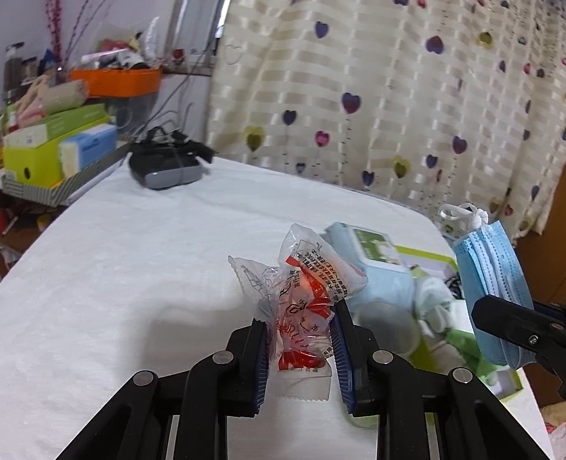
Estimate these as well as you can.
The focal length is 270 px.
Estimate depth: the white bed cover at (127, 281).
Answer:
About 27.0 cm.
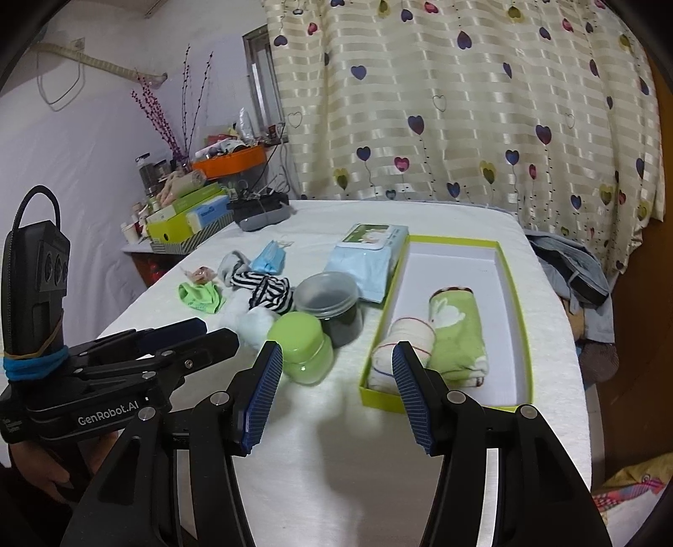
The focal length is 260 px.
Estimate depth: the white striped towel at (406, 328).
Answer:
About 22.5 cm.
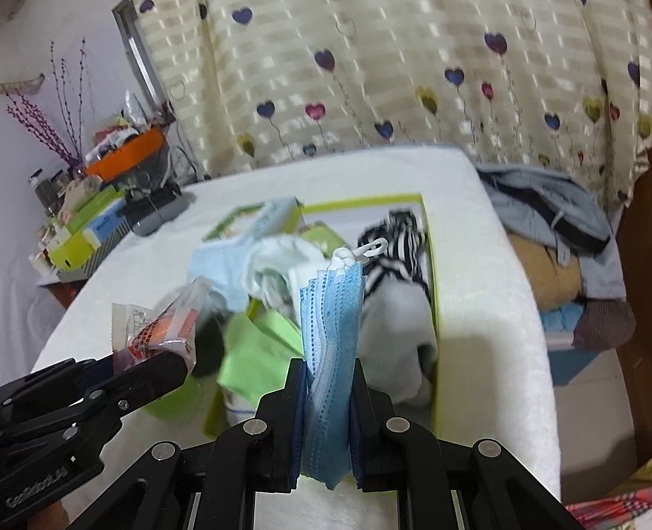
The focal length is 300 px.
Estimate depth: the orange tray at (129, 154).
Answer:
About 73.4 cm.
